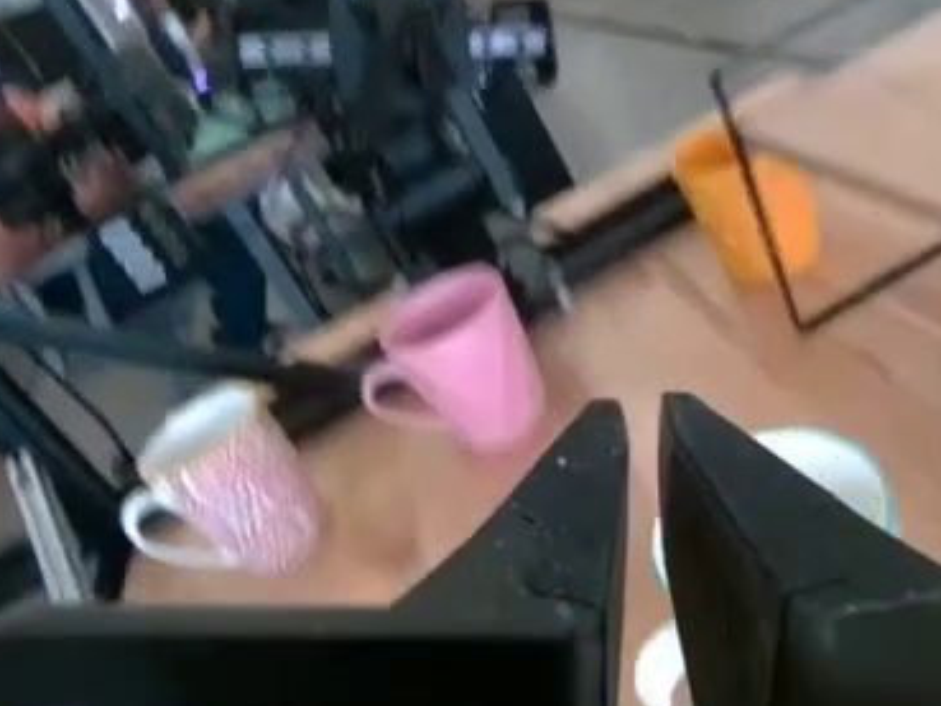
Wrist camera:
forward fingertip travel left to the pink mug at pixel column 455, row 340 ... 38 cm
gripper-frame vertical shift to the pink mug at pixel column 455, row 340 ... 14 cm down
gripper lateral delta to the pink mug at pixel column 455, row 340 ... 7 cm left
